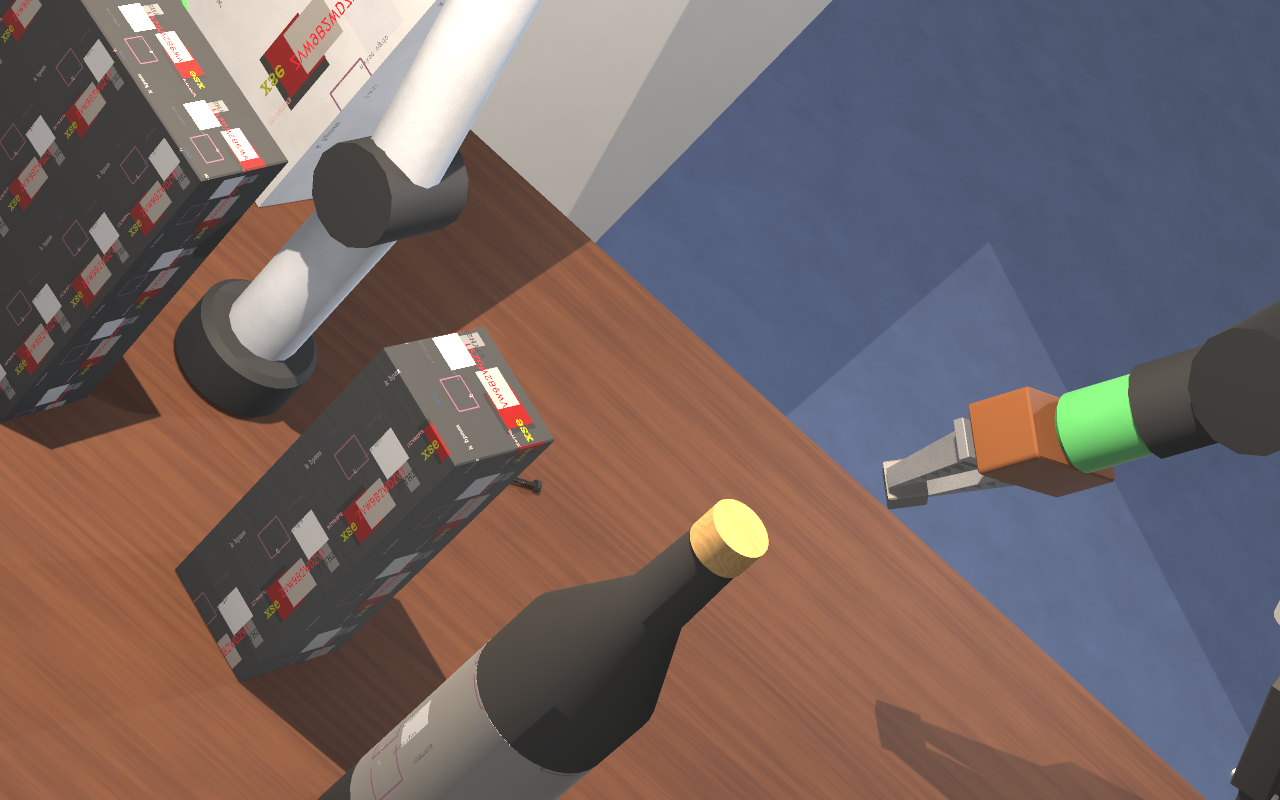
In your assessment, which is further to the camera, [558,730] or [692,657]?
[692,657]

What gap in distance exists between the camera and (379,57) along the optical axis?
5.498 feet

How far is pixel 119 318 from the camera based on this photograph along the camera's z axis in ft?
4.979

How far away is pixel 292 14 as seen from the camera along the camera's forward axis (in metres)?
1.712

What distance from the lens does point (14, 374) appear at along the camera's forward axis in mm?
1531

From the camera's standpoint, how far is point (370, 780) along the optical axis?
4.846 feet

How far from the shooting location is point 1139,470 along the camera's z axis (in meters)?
3.537

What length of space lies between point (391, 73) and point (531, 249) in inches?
8.61

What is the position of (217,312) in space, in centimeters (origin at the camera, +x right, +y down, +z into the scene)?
(-22.1, -4.6, 163.3)

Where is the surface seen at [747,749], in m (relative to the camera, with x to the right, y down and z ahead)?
(0.060, 0.195, 1.741)

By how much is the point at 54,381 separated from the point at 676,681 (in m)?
0.402

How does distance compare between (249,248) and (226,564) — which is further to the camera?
(249,248)

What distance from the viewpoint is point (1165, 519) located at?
351.1cm

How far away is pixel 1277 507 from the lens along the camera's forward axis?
3671 millimetres

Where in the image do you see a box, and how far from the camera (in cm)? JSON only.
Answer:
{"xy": [363, 500], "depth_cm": 146.6}

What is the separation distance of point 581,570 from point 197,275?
26.8 cm

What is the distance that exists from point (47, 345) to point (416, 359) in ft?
0.635

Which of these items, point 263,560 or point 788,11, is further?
point 788,11
